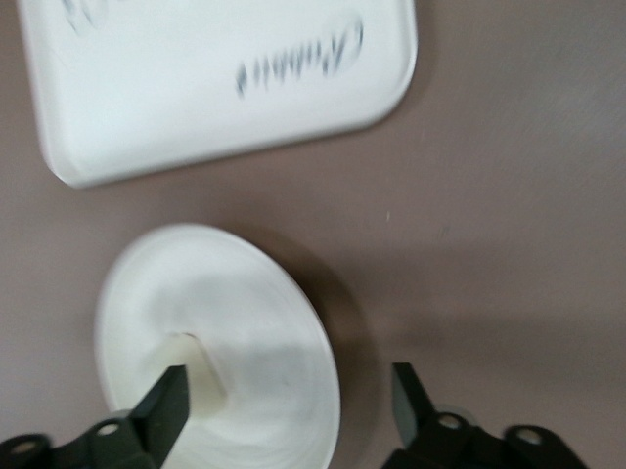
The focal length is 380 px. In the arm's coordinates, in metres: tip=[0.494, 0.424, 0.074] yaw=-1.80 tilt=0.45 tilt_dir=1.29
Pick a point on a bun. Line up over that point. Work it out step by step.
Bun: at (201, 375)
Where the gripper would land: (350, 322)
Error right in the image ~ -0.102 m
Error up in the image ~ -0.044 m
Image right, in the arm's axes = (cos(yaw), sin(yaw)) = (cos(-1.80), sin(-1.80)) = (-0.227, -0.974)
Image up, in the arm's axes = (-sin(yaw), cos(yaw)) = (0.974, -0.227)
Move = error right * image right + error up * image up = -0.102 * (-0.227, -0.974) + (-0.044) * (0.974, -0.227) = (-0.020, 0.109) m
New position = tip + move = (0.494, 0.424) + (-0.020, 0.109) = (0.474, 0.533) m
Length of the move = sqrt((-0.020)**2 + 0.109**2) = 0.111 m
Lined up to begin with (within 0.02 m)? 0.111 >= 0.02, so no
